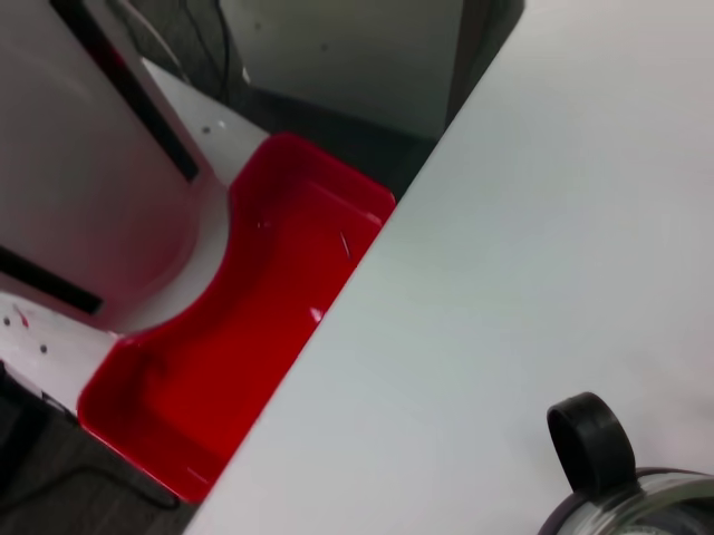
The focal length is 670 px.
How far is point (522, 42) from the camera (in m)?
0.267
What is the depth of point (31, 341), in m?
0.764
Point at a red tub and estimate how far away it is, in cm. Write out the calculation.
Position in the image: (224, 369)
Opposite edges: (131, 463), (330, 159)
Size in pixels = √((330 - 131)² + (463 - 159)²) = 363 px
Actual size ≈ 37.0 cm
Distance = focal length · actual size / size in pixels = 670 · 37.0 / 363 = 68.3 cm
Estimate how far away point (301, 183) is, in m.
0.783
